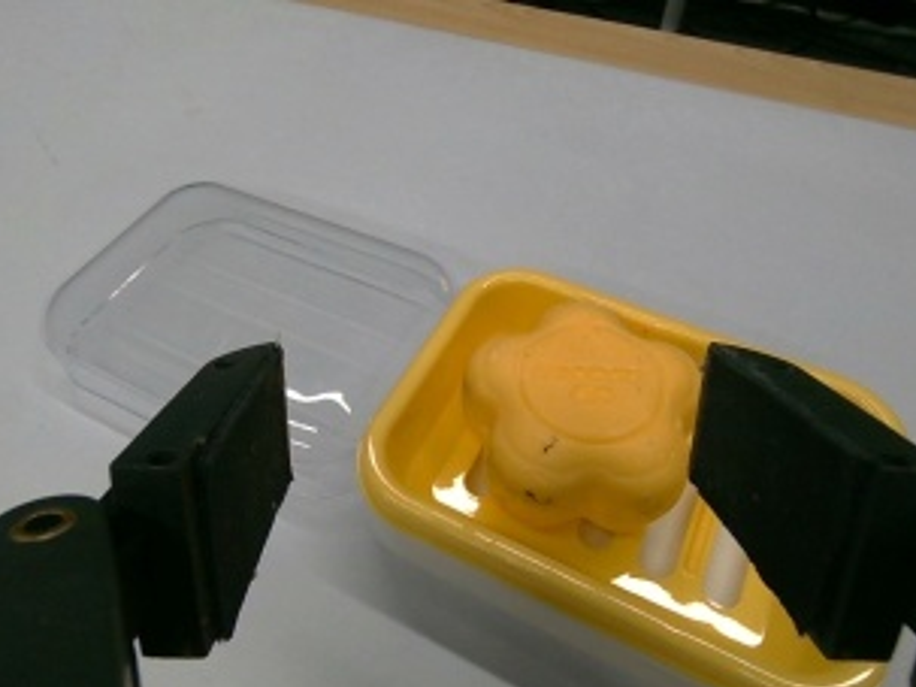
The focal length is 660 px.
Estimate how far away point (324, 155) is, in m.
0.307
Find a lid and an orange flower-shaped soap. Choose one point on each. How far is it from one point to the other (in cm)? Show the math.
Lid: pixel (228, 273), depth ~ 26.3 cm
Orange flower-shaped soap: pixel (578, 388), depth ~ 16.8 cm
Difference across the image ~ 12.7 cm
Depth difference = 26.3 - 16.8 = 9.5 cm
Distance = sqrt(difference across the image**2 + depth difference**2) = sqrt(12.7**2 + 9.5**2) = 15.9 cm
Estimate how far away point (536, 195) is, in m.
0.286
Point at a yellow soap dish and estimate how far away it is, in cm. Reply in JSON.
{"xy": [660, 582], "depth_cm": 17.6}
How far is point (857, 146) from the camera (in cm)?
30.1
